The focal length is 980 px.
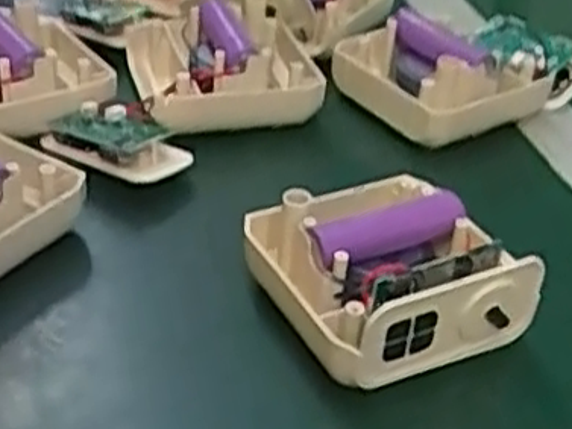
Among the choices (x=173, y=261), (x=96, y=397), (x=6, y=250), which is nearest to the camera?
(x=96, y=397)

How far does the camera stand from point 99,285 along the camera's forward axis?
427mm

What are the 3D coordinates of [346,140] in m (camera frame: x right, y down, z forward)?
(0.036, -0.044, 0.590)

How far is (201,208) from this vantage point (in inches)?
18.80

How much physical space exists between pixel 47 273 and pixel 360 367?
0.151m

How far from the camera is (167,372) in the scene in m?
0.381

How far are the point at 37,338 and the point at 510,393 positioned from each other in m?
0.185

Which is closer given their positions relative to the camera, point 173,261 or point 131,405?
point 131,405

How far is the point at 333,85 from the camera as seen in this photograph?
0.592m

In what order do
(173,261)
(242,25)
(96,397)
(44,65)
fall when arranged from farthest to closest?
1. (242,25)
2. (44,65)
3. (173,261)
4. (96,397)

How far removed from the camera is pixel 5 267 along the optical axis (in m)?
0.407

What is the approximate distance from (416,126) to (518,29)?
14.4 centimetres

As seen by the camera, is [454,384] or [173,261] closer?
[454,384]

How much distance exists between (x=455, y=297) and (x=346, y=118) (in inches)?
10.23

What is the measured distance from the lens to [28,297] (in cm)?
40.9

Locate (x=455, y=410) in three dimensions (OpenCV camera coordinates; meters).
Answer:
(0.063, 0.073, 0.367)

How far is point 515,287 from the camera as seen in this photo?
1.219 feet

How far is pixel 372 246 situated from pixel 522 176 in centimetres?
16.4

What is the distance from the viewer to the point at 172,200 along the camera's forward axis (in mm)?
477

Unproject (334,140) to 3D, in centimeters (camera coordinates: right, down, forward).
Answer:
(2.8, -4.4, 58.2)

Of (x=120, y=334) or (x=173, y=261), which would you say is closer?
(x=120, y=334)

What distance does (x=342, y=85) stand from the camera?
577mm

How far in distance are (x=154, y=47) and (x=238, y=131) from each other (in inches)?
4.05
